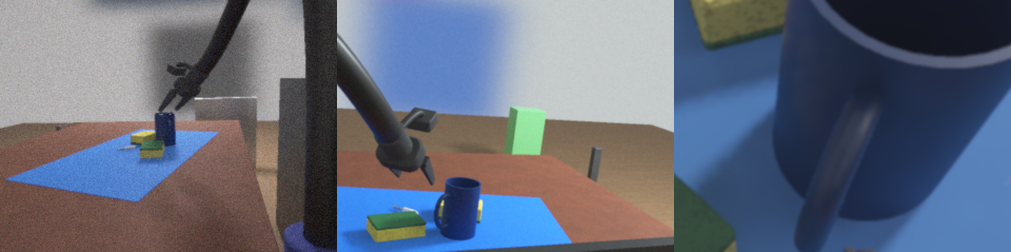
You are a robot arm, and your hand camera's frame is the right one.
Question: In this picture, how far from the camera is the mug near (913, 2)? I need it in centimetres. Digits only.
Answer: 25.3

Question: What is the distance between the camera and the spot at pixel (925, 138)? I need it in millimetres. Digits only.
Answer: 200

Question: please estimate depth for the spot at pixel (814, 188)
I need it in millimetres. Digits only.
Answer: 173

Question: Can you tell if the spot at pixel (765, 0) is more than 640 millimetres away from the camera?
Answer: No.

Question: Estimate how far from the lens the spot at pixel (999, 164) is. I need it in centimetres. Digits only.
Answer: 28.5

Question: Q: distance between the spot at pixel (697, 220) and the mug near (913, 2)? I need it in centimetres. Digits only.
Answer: 11.6

